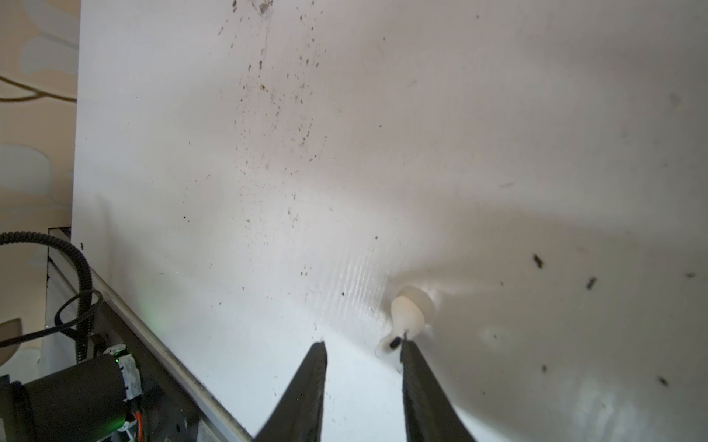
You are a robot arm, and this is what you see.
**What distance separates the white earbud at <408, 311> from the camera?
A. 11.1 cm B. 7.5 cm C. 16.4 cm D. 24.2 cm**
A

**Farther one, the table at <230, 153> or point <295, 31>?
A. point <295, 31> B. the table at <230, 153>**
B

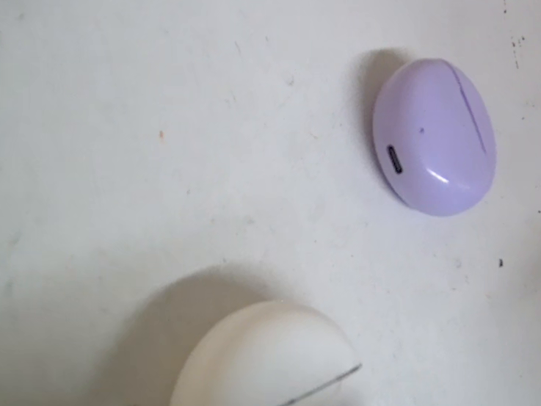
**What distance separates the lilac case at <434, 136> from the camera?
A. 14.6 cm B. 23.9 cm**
A

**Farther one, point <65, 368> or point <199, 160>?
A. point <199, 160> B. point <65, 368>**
A

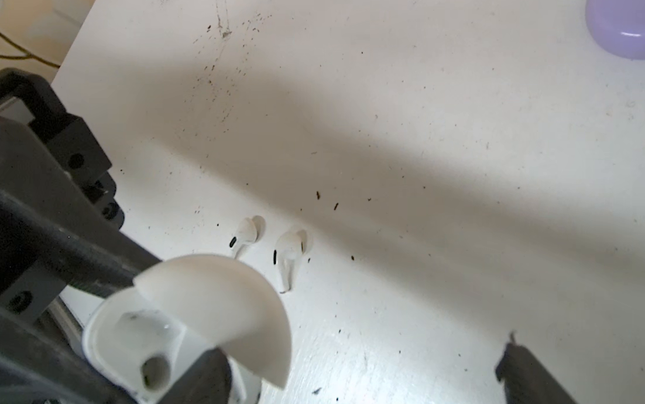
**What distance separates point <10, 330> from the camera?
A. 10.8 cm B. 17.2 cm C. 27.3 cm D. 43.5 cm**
A

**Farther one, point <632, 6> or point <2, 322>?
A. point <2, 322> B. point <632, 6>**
B

